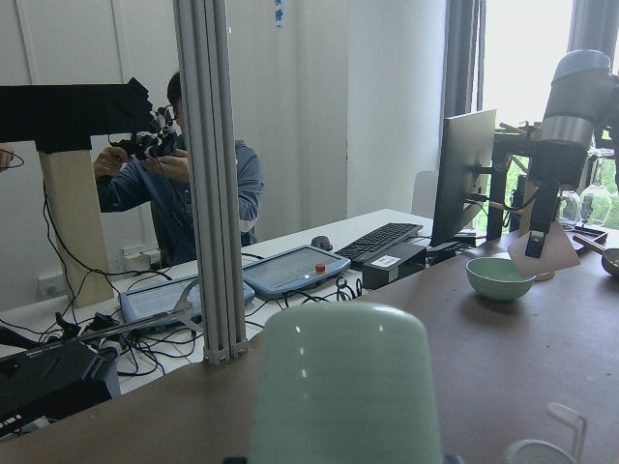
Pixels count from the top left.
**What's the depth of pixel (x=303, y=251) in this frame?
[A] 299.1 cm
[B] 30.4 cm
[C] 139.7 cm
[D] 65.2 cm**
C

**camera to pixel (x=92, y=358) distance pls
[A] 145.2 cm
[B] 70.6 cm**
B

**hey which is further back, pixel (x=515, y=277) or pixel (x=528, y=387)
[A] pixel (x=528, y=387)
[B] pixel (x=515, y=277)**
B

**Would pixel (x=453, y=318) be more than 39 cm from the camera in this shot?
[A] Yes
[B] No**
A

